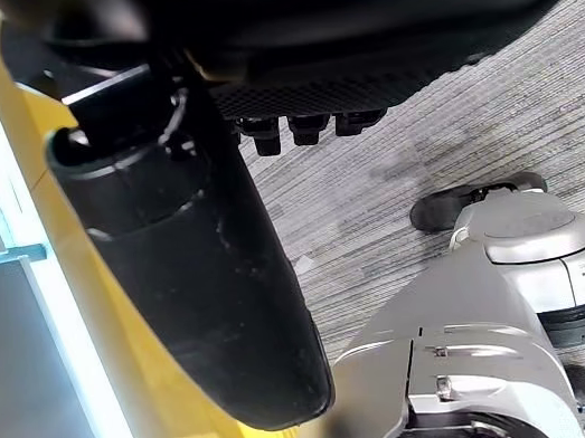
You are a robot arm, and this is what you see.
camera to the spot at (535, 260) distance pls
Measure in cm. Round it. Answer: 26 centimeters
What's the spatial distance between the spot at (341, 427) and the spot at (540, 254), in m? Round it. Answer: 0.22 meters
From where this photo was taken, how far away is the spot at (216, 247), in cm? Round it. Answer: 6 centimeters
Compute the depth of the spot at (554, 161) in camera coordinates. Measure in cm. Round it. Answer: 54 centimeters
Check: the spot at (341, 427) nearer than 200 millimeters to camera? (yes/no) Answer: yes
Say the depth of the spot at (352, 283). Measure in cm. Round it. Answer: 70 centimeters
